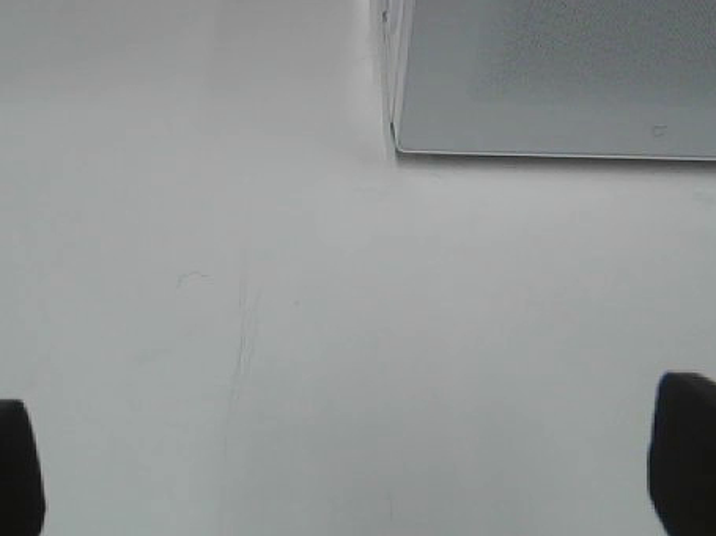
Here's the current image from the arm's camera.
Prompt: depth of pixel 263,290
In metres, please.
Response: 0.466

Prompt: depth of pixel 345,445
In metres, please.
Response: 0.401

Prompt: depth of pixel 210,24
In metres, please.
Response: 0.647

